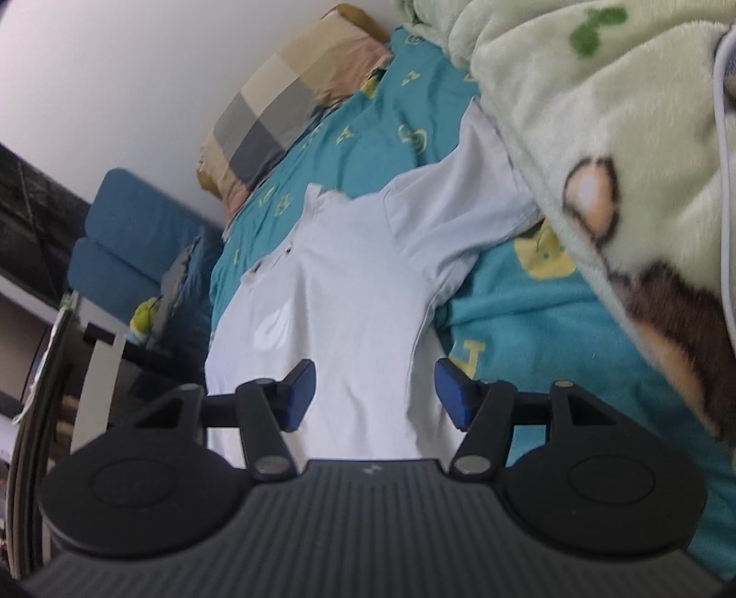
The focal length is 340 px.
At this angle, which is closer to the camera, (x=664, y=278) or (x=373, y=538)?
(x=373, y=538)

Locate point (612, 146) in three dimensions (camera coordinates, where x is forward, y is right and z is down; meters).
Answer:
(0.119, 0.110, -0.065)

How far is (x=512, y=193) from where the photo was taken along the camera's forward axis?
0.306 meters

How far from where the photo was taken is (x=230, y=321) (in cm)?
62.7

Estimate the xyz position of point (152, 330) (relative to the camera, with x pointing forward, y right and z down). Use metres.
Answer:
(1.128, -0.867, 0.169)

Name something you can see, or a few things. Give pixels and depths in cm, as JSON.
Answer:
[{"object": "pale green fleece blanket", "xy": [612, 138], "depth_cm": 11.9}, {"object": "blue chair", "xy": [124, 249], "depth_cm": 122.9}, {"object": "checked pillow", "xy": [285, 100], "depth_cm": 88.3}]

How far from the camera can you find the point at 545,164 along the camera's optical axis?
0.182 m

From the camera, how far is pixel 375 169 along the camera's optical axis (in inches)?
20.64

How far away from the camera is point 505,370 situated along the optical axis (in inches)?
9.59

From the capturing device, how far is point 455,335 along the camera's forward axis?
0.280 m

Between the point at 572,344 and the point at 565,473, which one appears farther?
the point at 572,344

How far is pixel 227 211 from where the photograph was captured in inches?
41.10

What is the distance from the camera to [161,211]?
1239 millimetres

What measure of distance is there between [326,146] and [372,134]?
0.146m

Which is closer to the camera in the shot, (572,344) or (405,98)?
(572,344)

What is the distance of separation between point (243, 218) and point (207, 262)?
0.312 metres

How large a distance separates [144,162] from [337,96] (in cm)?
91.1

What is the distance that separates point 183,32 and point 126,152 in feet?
1.789
